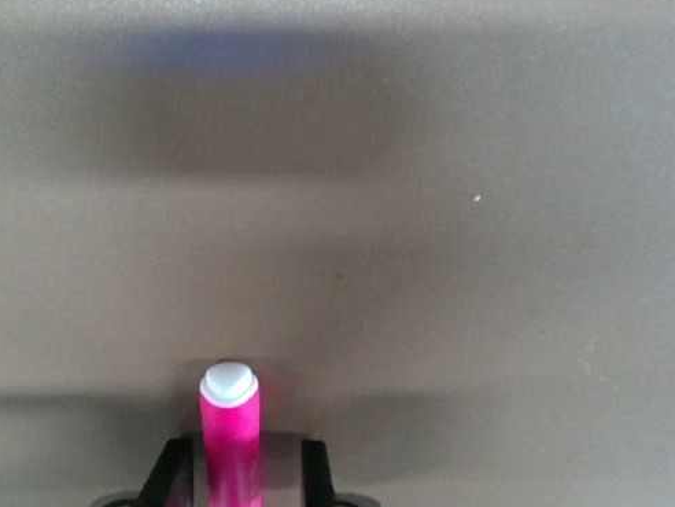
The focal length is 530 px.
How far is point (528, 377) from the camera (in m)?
0.151
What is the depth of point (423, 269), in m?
0.137
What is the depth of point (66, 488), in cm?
16.3
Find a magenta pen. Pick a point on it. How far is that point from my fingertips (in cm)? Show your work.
Where the fingertips would meet: pixel (249, 471), depth: about 16.4 cm
Magenta pen: pixel (228, 389), depth: about 13.6 cm
Forward = object depth - fingertip depth = 13.6 - 16.4 = -2.8 cm
Right of the fingertips: about -0.4 cm
Down from the fingertips: about -3.1 cm
Distance = sqrt(forward^2 + right^2 + down^2) = sqrt((-2.8)^2 + (-0.4)^2 + (-3.1)^2) = 4.2 cm
